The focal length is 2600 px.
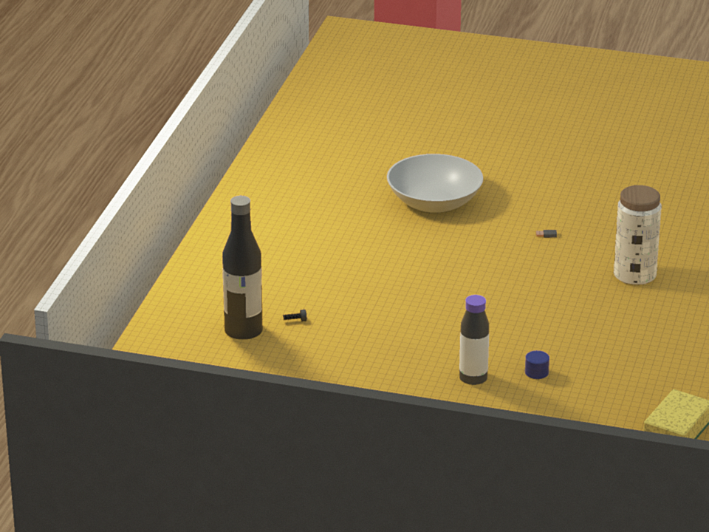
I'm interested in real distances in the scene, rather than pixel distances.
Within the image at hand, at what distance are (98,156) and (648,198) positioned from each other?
8.095ft

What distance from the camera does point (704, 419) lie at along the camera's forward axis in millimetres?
3813

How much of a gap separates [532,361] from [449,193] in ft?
1.87

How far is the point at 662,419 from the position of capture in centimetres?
378.5

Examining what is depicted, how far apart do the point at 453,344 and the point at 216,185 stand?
73.6 cm

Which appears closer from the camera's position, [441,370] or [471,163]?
[441,370]

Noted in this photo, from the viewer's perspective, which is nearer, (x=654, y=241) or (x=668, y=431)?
(x=668, y=431)

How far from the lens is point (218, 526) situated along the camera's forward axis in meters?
3.62

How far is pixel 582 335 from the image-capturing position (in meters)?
4.05

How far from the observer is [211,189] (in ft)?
14.96

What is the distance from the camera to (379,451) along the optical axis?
3.48 m

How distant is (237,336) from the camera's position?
4032 mm

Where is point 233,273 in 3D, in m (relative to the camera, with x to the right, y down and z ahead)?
(-0.184, 0.011, 3.973)

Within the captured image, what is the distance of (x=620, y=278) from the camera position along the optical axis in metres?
4.17

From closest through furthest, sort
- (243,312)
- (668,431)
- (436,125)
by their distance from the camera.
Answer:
(668,431) < (243,312) < (436,125)

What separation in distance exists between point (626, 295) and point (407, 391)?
0.45 meters

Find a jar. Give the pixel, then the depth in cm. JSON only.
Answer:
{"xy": [637, 235], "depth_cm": 411.7}

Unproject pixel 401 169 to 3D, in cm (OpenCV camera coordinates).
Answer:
(8.0, -16.4, 442.4)

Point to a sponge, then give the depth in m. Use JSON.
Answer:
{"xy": [679, 416], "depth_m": 3.791}
